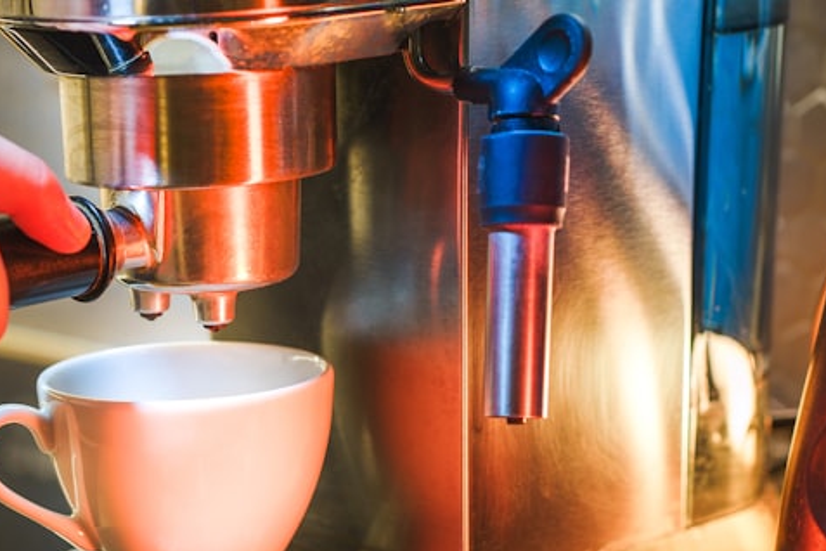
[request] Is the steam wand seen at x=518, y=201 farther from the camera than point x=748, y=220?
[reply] no
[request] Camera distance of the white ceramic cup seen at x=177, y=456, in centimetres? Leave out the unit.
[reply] 85.9
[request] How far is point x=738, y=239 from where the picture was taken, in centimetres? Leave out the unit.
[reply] 96.1
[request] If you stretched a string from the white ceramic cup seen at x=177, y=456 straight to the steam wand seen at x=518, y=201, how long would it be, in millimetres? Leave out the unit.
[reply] 134
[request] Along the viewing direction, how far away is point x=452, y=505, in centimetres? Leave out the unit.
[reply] 90.7
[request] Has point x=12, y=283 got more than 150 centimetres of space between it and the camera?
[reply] no
